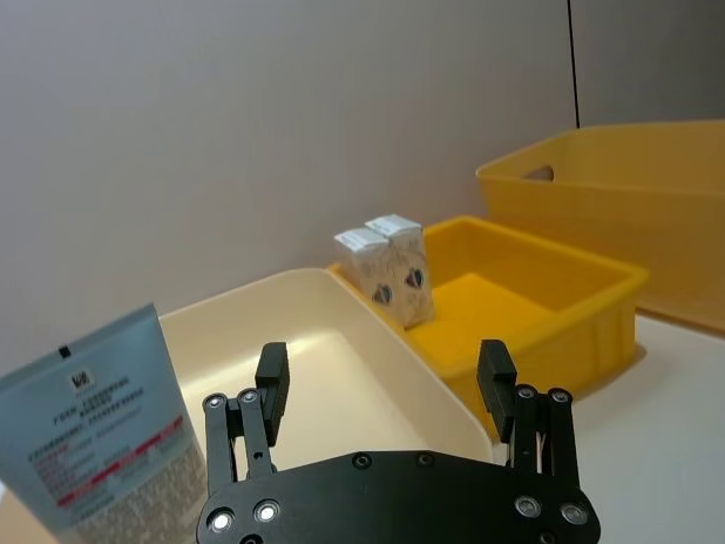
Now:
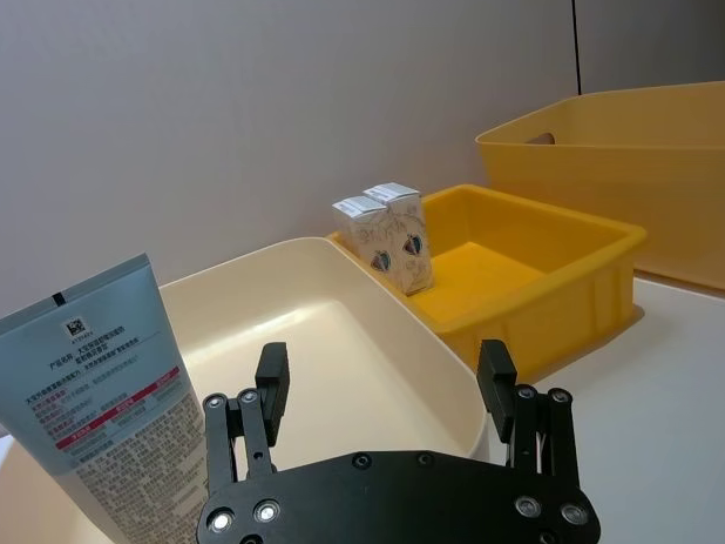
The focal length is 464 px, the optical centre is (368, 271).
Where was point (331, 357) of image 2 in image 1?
[332, 392]
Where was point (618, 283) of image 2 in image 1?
[621, 321]
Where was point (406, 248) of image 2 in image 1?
[407, 281]
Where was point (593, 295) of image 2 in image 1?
[596, 336]
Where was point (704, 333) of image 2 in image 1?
[707, 374]
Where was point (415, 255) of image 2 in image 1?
[416, 288]
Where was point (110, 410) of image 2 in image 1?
[113, 464]
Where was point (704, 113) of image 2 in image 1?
[701, 150]
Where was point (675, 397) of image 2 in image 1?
[680, 443]
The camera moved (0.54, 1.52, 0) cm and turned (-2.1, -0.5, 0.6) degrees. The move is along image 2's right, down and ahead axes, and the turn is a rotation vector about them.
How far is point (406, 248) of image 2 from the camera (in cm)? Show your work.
In image 1: (407, 281)
Lens distortion: small
Corrected for the turn = (407, 281) rotated by (2.1, 0.5, -0.6) degrees = (411, 264)
Shift in y = 264 − 248 = 16 px
Pixels from centre = 264 − 271 = -7 px
Depth = (focal length × move down − pixels from centre × move ahead) ÷ shift = (464 × 1.52 − (-7) × 0) ÷ 16 = (705.28 − 0) ÷ 16 = 705.28 ÷ 16 = 44.1 cm
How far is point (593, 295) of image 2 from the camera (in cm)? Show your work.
In image 1: (596, 336)
Lens distortion: small
Corrected for the turn = (596, 336) rotated by (2.1, 0.5, -0.6) degrees = (601, 317)
Shift in y = 317 − 295 = 22 px
Pixels from centre = 317 − 271 = 46 px
Depth = (focal length × move down − pixels from centre × move ahead) ÷ shift = (464 × 1.52 − 46 × 0) ÷ 22 = (705.28 − 0) ÷ 22 = 705.28 ÷ 22 = 32.1 cm
